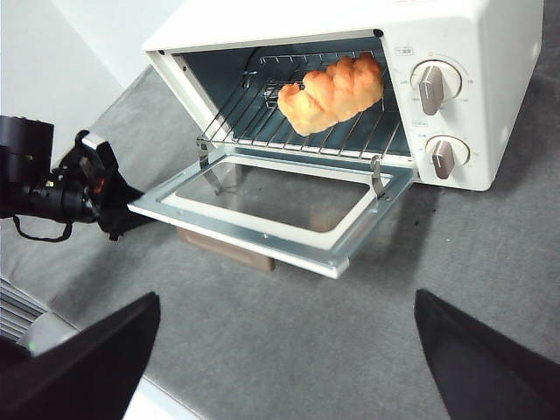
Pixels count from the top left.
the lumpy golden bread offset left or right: Right by 5.0 centimetres
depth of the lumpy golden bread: 37.9 centimetres
